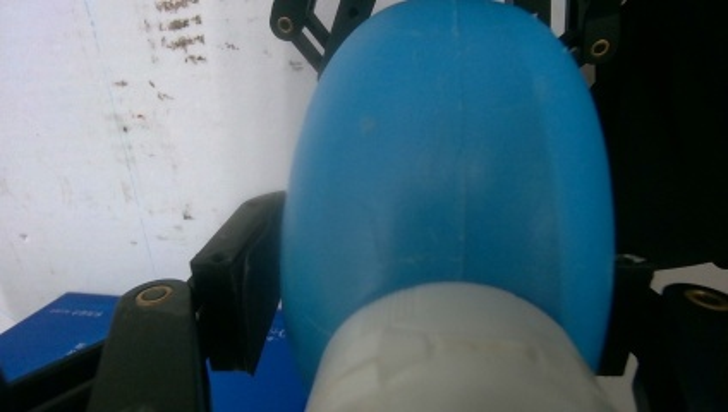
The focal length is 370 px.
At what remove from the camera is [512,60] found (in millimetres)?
68

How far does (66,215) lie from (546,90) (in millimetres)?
363

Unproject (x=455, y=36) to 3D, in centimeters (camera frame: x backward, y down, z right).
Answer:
(-6.9, -3.2, 1.7)

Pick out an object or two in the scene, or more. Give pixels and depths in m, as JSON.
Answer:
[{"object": "whitish cap", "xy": [455, 361], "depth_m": 0.051}]

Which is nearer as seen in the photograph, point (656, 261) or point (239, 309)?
point (239, 309)

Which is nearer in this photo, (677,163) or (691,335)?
(691,335)

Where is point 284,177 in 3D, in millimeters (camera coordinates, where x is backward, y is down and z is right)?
(-269, -21, -58)

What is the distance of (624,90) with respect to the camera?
0.349m

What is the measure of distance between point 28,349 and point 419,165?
33.4cm

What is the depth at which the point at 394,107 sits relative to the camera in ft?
0.225

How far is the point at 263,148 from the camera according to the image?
26.3 cm

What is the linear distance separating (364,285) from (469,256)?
0.77 inches

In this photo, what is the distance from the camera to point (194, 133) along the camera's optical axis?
26.4cm

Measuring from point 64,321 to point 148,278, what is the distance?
0.212 ft

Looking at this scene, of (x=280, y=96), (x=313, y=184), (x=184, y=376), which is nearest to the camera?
(x=184, y=376)

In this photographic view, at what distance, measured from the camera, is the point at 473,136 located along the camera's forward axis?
0.066m

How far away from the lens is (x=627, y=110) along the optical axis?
34.9 centimetres

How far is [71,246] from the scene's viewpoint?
1.023 ft
